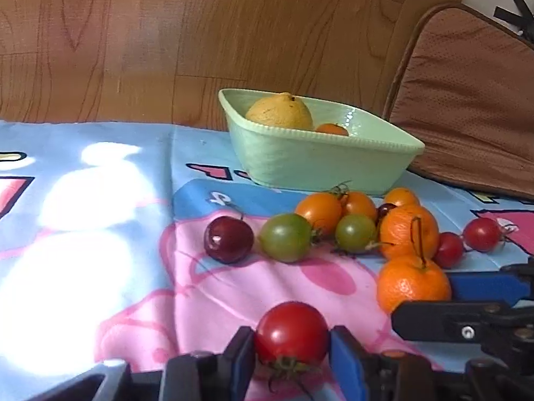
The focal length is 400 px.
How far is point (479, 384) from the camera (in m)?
0.085
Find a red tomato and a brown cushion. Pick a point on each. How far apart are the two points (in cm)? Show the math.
Red tomato: at (292, 330), depth: about 14.3 cm
Brown cushion: at (474, 90), depth: about 52.7 cm
Gap across the image: about 37.1 cm
Depth gap = 52.7 - 14.3 = 38.4 cm
Distance = sqrt(gap across the image^2 + depth gap^2) = sqrt(37.1^2 + 38.4^2) = 53.4 cm
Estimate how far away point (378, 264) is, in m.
0.256
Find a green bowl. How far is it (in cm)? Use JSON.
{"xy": [280, 158], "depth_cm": 30.3}
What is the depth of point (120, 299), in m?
0.178
